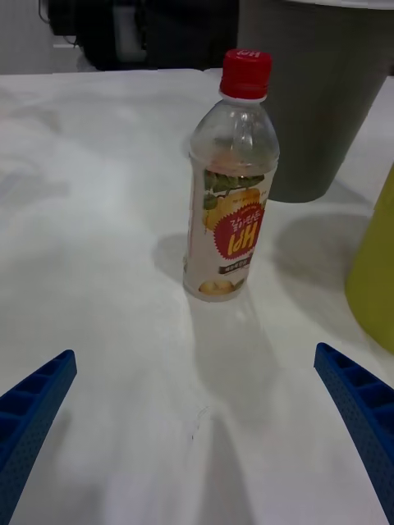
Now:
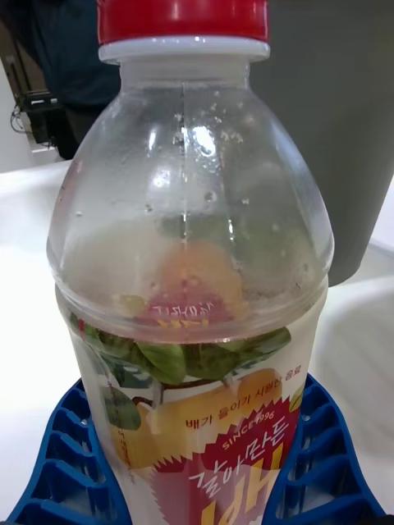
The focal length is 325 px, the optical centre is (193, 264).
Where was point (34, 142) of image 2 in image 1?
[56, 35]
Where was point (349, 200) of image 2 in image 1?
[321, 144]
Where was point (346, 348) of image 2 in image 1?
[298, 235]
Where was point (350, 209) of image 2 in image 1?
[321, 150]
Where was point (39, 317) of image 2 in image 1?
[109, 190]
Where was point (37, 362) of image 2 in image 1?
[112, 213]
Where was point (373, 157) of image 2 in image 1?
[340, 119]
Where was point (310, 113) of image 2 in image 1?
[305, 84]
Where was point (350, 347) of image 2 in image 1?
[301, 235]
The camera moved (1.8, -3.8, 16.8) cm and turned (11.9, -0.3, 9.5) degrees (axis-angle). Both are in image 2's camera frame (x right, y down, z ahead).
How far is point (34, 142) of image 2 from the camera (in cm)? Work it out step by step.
Same point in image 1: (56, 35)
Lens distortion: too large to triangulate
Depth by eye ~ 297.5 cm
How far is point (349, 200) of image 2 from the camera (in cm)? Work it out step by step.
Same point in image 1: (321, 144)
Lens distortion: small
Without the rotation = (321, 144) rotated by (-11.9, 0.3, -9.5) degrees = (301, 198)
Parallax in x = 301 - 349 = -48 px
Pixels from centre = 301 - 193 = 108 px
Depth = (focal length * move right - pixels from centre * move ahead) / parallax = (325 * 1.8 - 108 * 16.8) / (-48) = (585 - 1814.4) / (-48) = -1229.4 / (-48) = 25.6 cm
